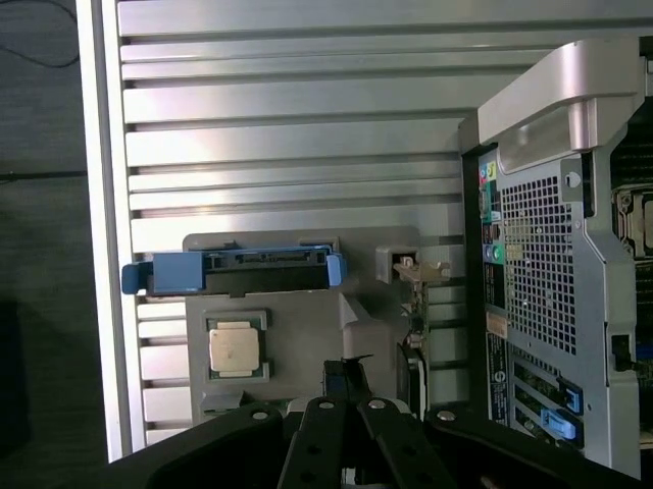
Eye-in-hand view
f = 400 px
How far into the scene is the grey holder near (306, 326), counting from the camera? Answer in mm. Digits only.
371
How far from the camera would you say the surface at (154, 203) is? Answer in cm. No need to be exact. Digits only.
37
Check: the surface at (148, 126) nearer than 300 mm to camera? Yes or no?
No
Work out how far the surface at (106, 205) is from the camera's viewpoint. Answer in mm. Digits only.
373
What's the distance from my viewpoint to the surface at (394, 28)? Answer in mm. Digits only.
373
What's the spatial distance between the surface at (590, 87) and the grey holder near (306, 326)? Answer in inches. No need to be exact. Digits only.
11
